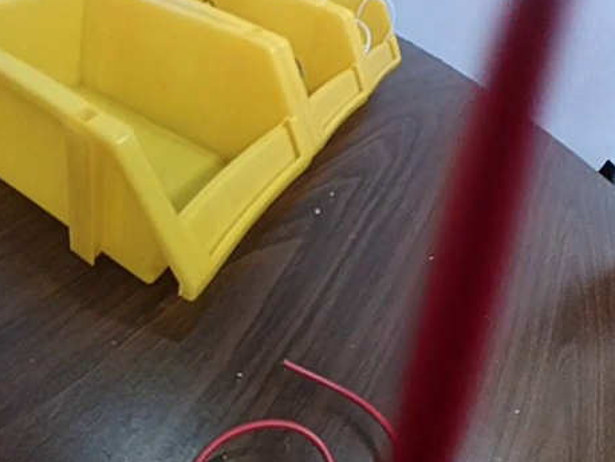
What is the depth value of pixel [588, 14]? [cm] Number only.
50.8
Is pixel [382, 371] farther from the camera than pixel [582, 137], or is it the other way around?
pixel [582, 137]
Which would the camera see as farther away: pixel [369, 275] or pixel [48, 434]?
pixel [369, 275]
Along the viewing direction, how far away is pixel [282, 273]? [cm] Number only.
21.9
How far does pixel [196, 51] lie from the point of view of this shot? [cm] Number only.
22.5
